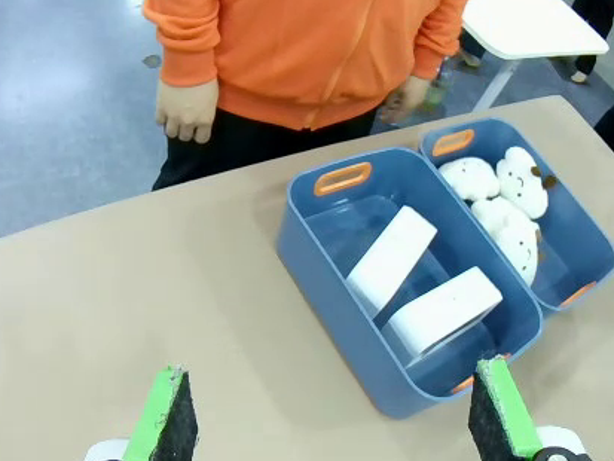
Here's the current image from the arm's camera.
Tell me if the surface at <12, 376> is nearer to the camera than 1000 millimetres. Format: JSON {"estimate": true}
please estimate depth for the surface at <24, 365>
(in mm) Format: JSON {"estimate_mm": 464}
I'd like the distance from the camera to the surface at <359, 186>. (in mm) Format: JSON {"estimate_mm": 659}
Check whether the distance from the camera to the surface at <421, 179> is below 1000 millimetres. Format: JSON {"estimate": true}
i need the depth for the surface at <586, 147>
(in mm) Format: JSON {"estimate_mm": 958}
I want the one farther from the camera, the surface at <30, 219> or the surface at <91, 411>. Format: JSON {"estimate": "surface at <30, 219>"}
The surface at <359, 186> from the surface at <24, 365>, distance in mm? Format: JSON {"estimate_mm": 432}
